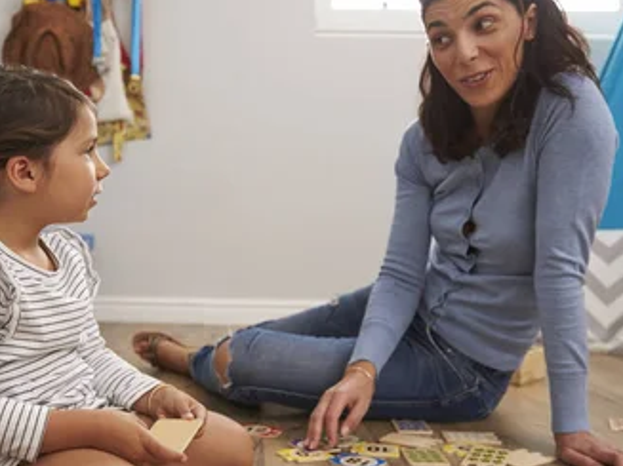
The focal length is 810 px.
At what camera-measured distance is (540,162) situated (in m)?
1.42

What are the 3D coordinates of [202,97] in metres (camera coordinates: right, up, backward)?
(-0.42, 0.52, -3.13)

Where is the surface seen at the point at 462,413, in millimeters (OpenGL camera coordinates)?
(293, -355, -1614)

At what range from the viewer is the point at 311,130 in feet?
10.4

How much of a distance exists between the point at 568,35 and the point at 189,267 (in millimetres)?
1989

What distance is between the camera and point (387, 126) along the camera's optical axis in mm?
3199

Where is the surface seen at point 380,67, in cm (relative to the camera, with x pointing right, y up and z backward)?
(26, 64, -319)

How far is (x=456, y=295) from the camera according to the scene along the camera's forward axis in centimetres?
153

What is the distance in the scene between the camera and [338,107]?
125 inches

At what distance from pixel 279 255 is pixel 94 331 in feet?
6.65

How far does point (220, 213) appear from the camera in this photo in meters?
3.15

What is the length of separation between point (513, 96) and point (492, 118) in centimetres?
7

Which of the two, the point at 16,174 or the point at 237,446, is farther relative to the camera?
the point at 237,446

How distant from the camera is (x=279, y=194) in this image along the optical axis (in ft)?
10.4

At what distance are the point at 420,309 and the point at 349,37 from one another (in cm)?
181

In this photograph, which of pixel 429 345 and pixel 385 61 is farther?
pixel 385 61

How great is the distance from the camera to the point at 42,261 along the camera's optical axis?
1050 mm

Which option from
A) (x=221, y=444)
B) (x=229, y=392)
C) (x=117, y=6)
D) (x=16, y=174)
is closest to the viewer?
(x=16, y=174)

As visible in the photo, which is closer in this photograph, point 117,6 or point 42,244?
point 42,244

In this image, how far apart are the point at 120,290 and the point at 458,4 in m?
2.10

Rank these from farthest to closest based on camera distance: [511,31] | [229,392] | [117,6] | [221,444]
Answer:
[117,6]
[229,392]
[511,31]
[221,444]

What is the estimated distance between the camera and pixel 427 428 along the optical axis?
61.0 inches

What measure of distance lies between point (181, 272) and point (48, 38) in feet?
3.34
